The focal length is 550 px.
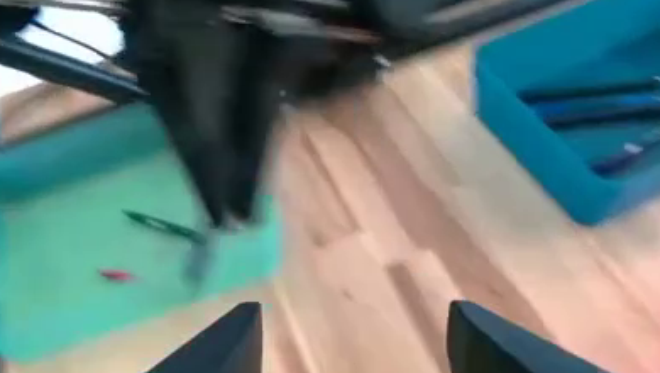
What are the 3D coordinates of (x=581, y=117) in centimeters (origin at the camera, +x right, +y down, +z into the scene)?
(23.6, -6.4, 53.2)

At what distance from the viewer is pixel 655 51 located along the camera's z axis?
0.582 m

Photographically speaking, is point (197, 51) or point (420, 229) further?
point (420, 229)

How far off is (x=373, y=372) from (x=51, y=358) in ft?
0.842

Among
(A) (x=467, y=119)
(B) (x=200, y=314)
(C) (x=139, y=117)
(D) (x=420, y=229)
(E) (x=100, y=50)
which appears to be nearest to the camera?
(B) (x=200, y=314)

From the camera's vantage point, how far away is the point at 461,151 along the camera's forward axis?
1.717ft

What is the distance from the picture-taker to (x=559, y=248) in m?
0.448

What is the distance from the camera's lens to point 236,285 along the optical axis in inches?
17.70

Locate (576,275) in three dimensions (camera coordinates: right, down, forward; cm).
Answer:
(19.2, 7.0, 43.1)

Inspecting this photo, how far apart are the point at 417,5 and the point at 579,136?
0.334 meters

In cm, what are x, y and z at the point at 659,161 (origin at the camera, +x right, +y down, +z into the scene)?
(28.8, -2.1, 49.3)

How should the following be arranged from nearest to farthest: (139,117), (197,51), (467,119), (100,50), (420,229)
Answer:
(197,51), (420,229), (139,117), (467,119), (100,50)

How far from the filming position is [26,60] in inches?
17.42

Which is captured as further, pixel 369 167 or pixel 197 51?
pixel 369 167

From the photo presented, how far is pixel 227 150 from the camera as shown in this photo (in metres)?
0.210

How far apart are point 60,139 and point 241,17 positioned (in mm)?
371

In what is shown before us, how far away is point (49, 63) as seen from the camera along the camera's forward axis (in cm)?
45.5

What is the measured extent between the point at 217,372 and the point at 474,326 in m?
0.044

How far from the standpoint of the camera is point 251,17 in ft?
0.669

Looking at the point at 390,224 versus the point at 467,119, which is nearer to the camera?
the point at 390,224

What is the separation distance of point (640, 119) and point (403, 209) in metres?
0.243

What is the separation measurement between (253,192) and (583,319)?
30.5 cm

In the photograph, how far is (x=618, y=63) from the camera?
1.900ft
